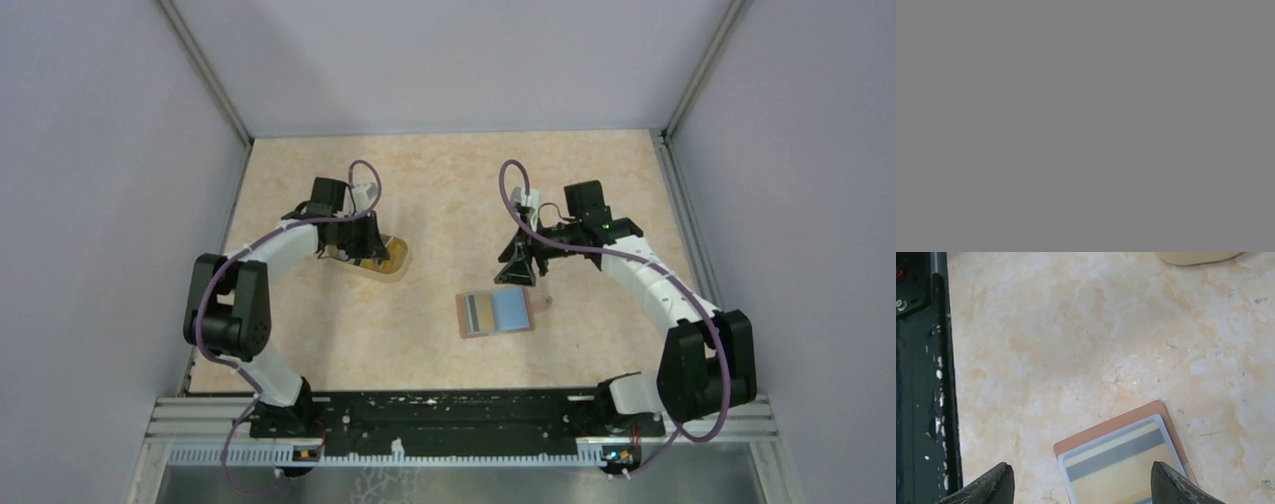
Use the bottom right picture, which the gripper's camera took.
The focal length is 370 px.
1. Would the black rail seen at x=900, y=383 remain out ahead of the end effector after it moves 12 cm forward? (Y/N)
Y
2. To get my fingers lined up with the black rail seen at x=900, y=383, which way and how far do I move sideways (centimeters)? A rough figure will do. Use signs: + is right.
-22
